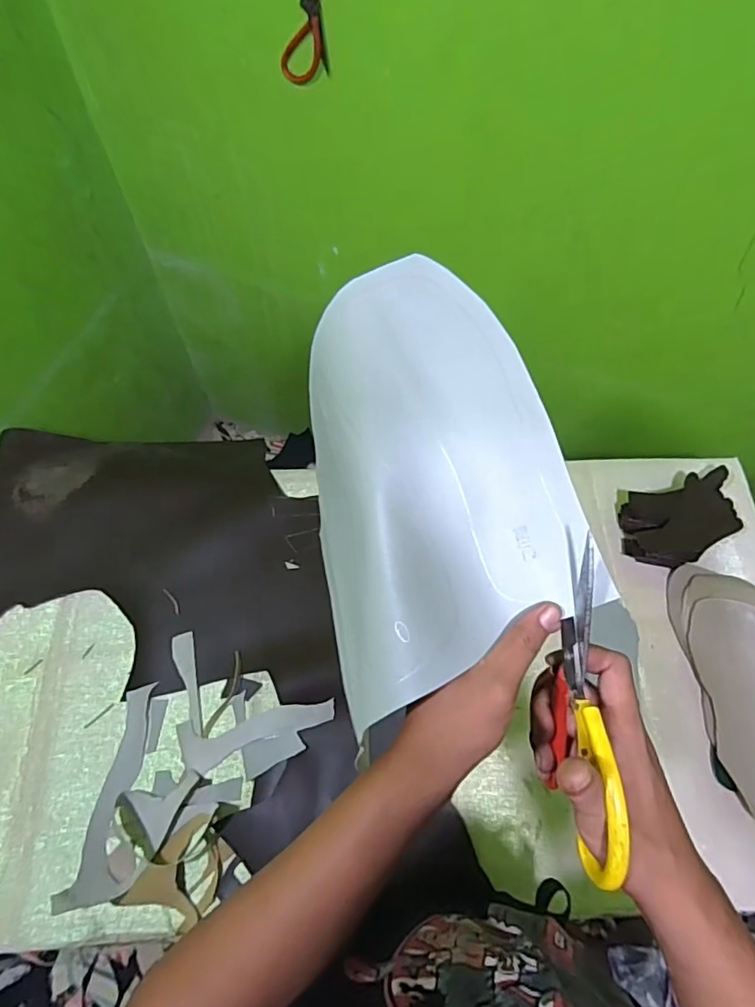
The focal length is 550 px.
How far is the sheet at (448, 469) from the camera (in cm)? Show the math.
Opposite edges: (411, 254), (475, 665)
Actual size: about 28.4 cm
Size in the image = sqrt((475 - 411)^2 + (665 - 254)^2) = 416 px
Distance = focal length * actual size / size in the image = 550 * 28.4 / 416 = 37.5 cm
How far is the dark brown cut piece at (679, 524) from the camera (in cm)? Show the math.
Opposite edges: (621, 545), (736, 511)
Actual size: about 17.9 cm
Size in the image = sqrt((736 - 621)^2 + (545 - 511)^2) = 120 px
Distance = focal length * actual size / size in the image = 550 * 17.9 / 120 = 82.0 cm
